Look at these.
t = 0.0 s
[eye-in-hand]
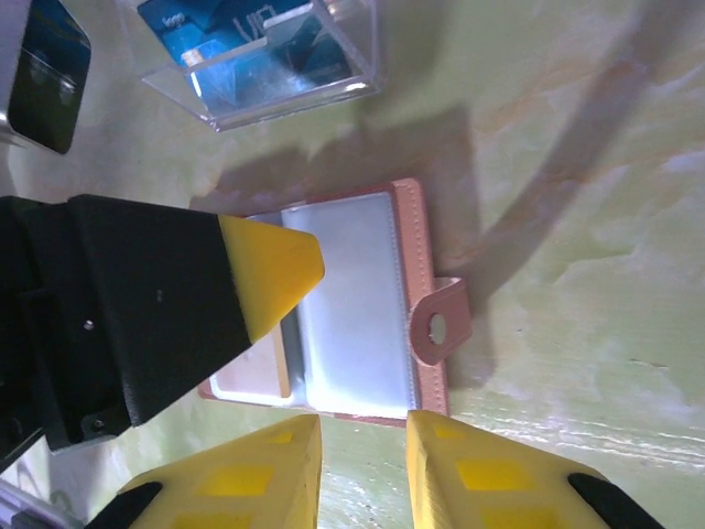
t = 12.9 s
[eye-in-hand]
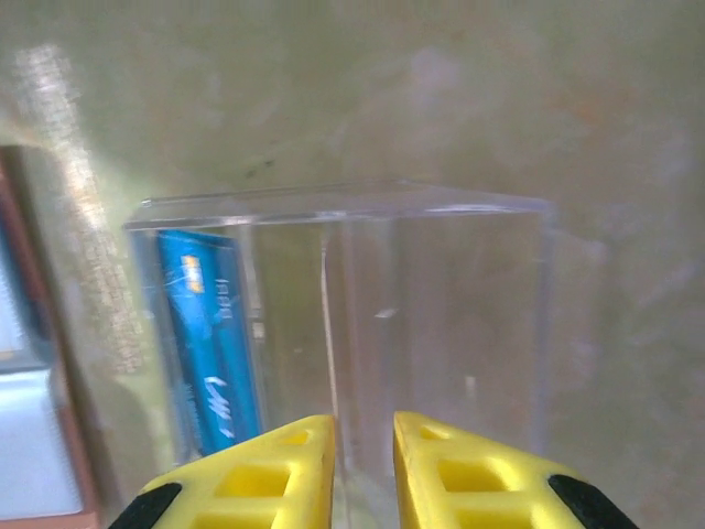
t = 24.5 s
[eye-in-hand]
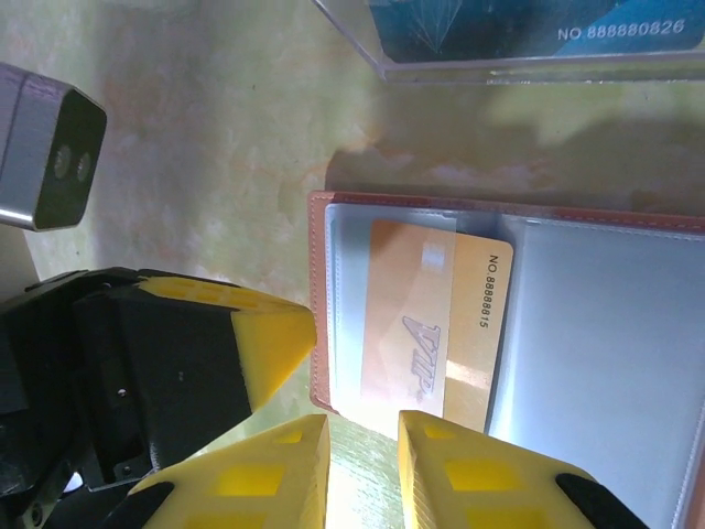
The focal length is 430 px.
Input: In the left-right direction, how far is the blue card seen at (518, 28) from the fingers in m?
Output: right 0.043 m
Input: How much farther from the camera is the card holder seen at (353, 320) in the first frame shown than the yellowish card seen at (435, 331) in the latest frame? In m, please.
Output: 0.030 m
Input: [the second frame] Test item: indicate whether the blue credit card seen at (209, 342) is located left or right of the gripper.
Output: left
